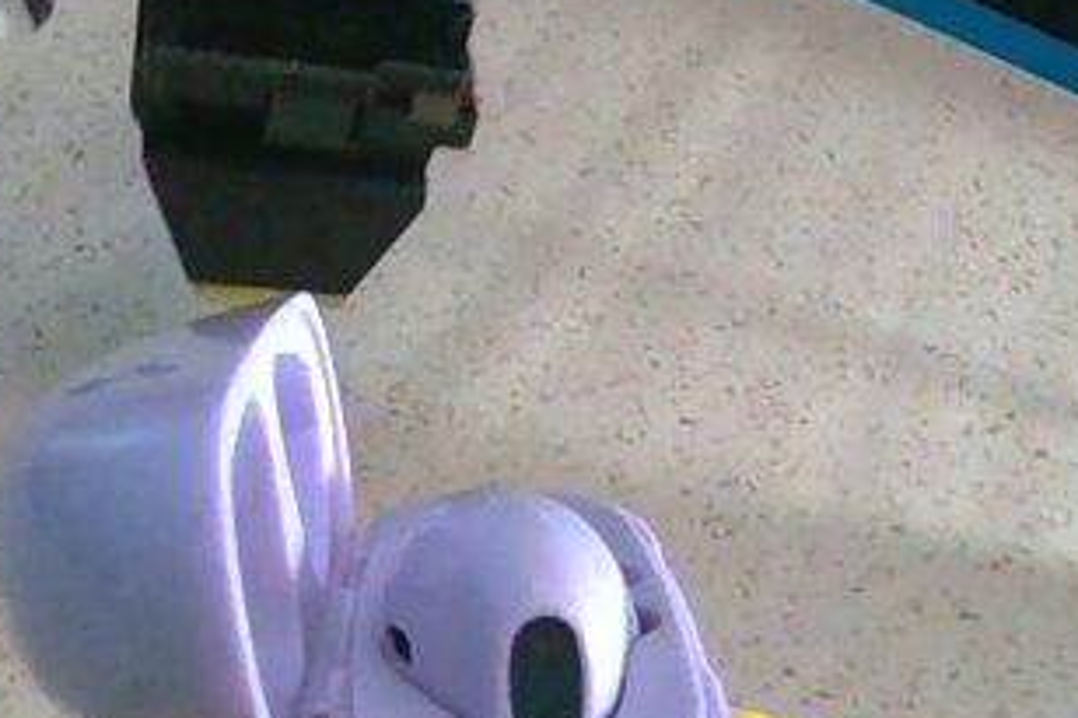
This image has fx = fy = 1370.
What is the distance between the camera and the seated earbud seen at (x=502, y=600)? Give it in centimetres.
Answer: 6.4 cm
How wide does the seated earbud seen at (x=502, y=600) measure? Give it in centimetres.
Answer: 1.3 cm
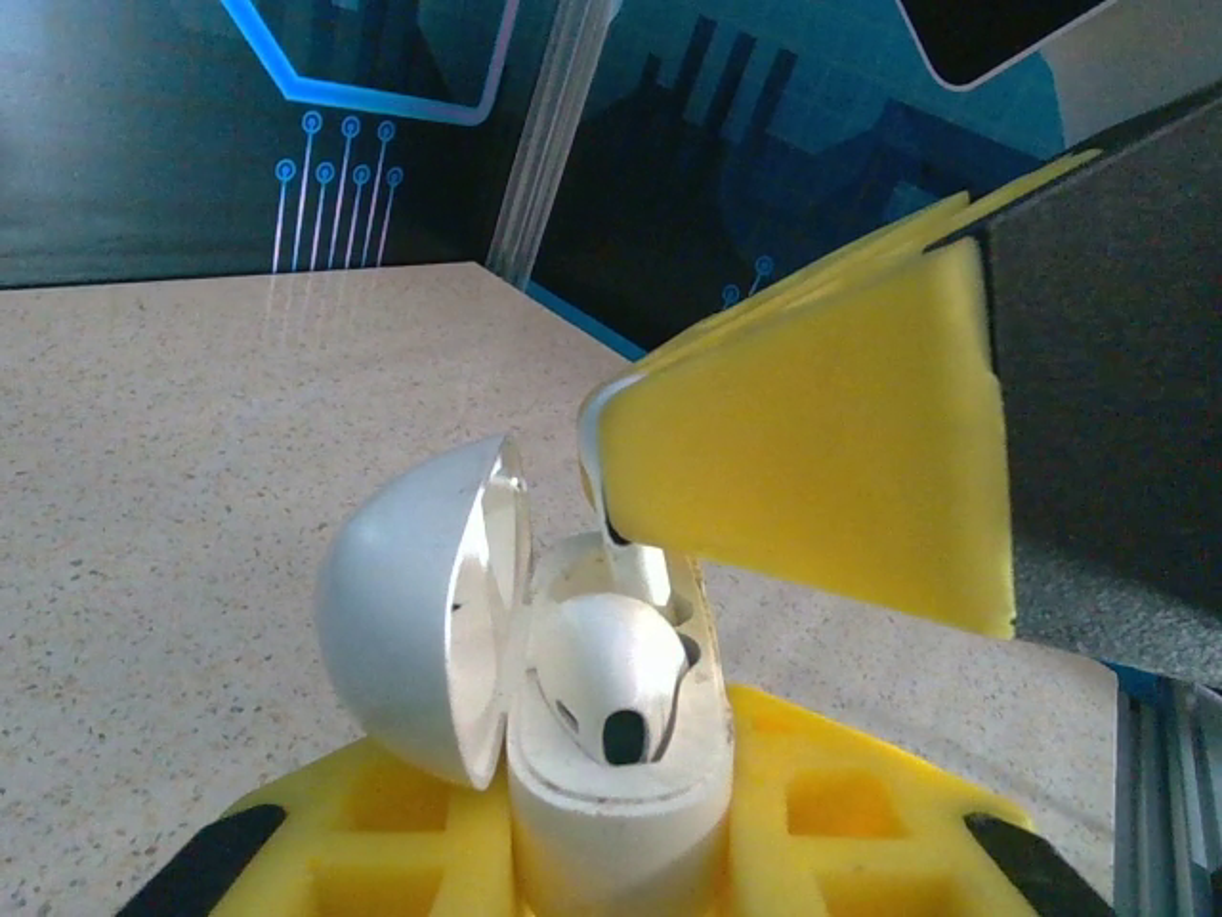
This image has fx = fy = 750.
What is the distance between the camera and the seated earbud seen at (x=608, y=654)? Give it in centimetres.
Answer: 6.3 cm
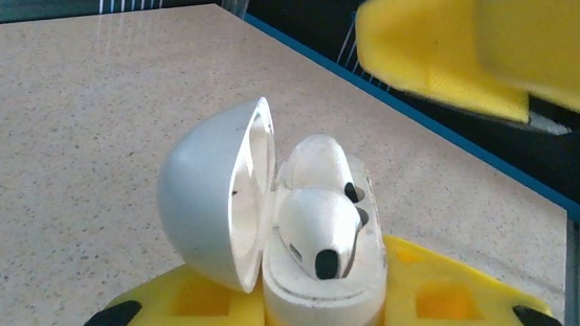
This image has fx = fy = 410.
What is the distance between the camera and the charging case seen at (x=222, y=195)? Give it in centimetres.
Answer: 5.7 cm
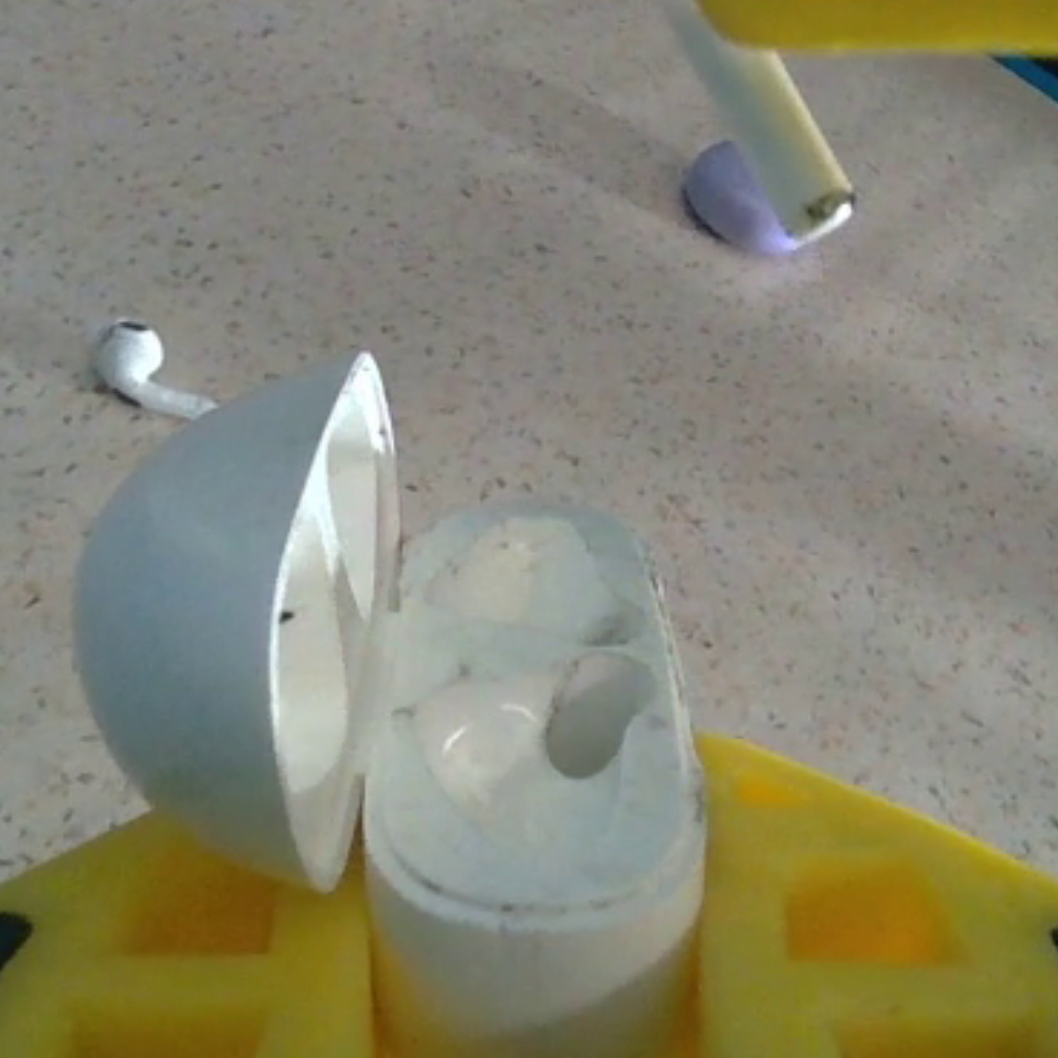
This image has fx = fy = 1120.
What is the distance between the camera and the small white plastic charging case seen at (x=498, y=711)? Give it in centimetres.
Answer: 6.8 cm
